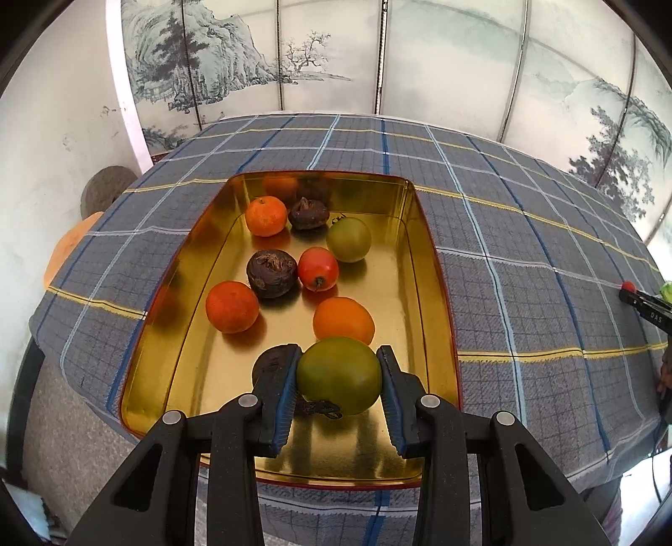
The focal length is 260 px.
Q1. Give the depth of the big green fruit seen at (339, 375) relative to the camera. Report lengths in cm.
A1. about 9.4 cm

Q2. quick check: pixel (166, 475) or pixel (306, 322) closer to cam?
A2. pixel (166, 475)

Q3. Who's farther from the camera here, pixel (468, 394) or pixel (355, 375)?
A3. pixel (468, 394)

